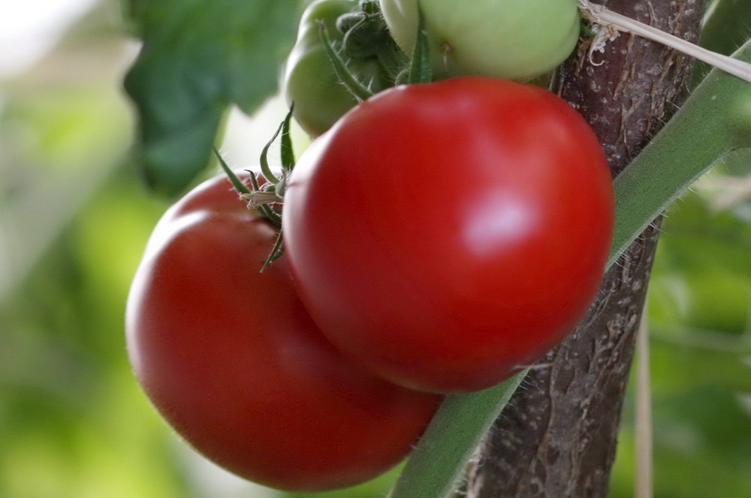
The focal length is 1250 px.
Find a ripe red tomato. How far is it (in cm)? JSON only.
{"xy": [451, 230], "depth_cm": 24.7}
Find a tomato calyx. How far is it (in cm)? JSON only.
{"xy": [268, 187], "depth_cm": 30.2}
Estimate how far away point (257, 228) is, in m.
0.32
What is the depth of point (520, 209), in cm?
25.0
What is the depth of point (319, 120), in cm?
31.7
